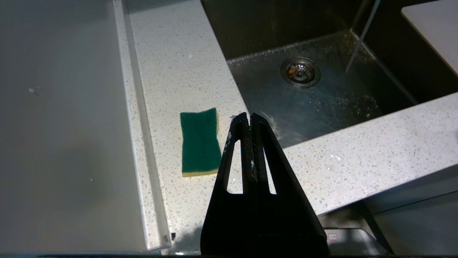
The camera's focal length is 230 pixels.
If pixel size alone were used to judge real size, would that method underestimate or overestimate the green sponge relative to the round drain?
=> overestimate
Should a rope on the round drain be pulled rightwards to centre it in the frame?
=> no
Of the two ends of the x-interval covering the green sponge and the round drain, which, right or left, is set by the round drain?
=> right
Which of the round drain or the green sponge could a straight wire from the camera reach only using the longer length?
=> the round drain
